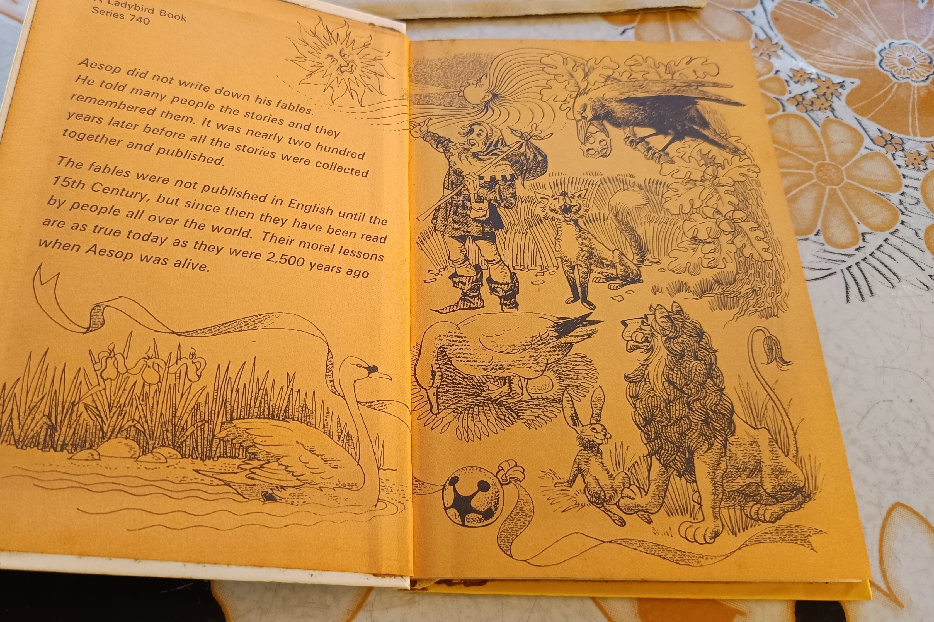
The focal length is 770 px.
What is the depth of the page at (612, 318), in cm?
22.9
